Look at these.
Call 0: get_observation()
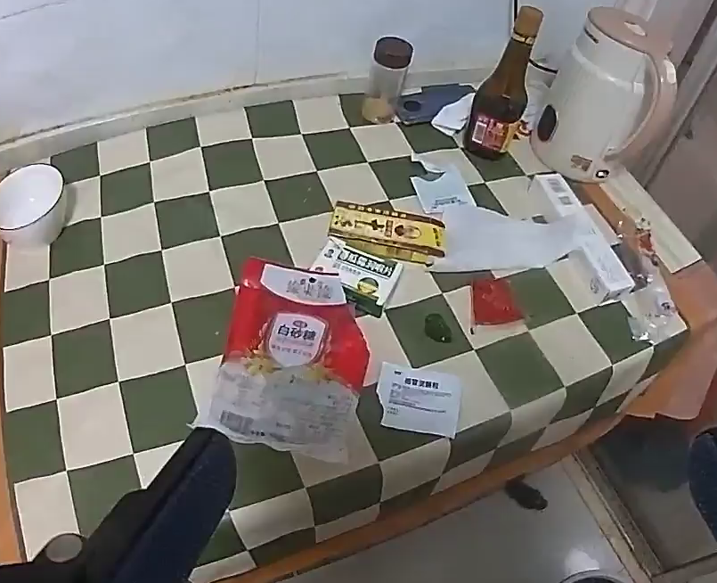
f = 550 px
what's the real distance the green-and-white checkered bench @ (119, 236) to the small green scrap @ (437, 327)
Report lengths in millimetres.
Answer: 392
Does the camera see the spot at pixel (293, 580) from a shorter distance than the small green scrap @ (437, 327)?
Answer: Nope
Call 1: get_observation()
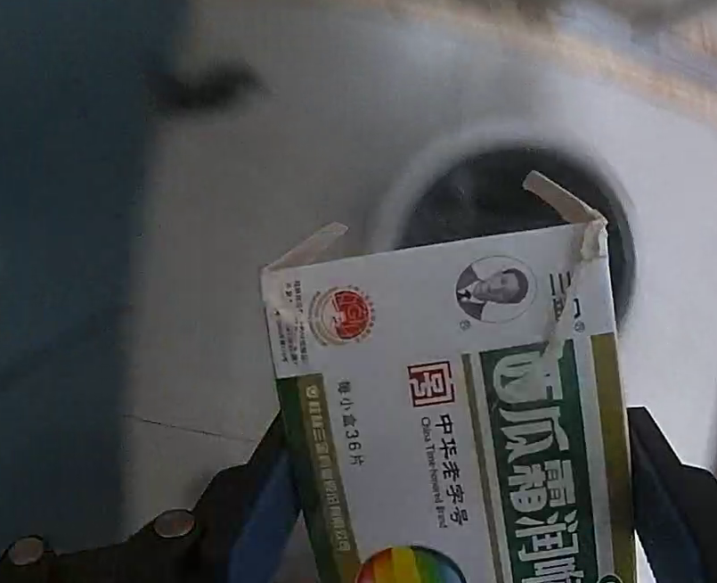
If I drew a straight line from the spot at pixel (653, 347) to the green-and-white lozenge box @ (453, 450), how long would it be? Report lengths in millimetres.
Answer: 822
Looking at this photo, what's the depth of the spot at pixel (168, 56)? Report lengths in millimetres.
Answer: 518
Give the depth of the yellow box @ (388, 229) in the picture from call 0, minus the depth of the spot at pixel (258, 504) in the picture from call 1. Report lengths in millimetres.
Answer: 570
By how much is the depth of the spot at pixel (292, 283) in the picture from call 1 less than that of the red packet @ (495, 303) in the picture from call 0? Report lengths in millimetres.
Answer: 510
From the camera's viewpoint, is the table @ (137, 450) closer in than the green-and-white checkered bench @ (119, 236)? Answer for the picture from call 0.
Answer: Yep
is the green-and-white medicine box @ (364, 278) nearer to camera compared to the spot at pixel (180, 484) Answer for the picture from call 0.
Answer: Nope
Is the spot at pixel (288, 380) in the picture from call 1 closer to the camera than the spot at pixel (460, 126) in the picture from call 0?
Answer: Yep
